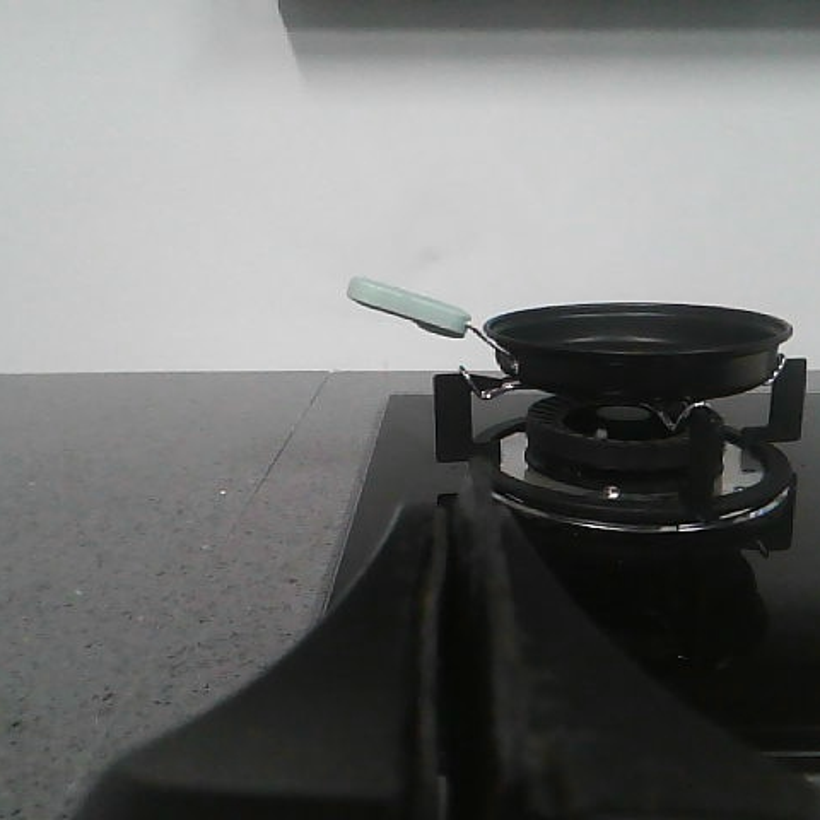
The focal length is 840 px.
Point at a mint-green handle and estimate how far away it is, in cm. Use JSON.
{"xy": [446, 320], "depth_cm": 38.6}
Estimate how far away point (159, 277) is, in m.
0.722
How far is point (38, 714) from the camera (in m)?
0.278
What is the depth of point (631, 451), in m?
0.424
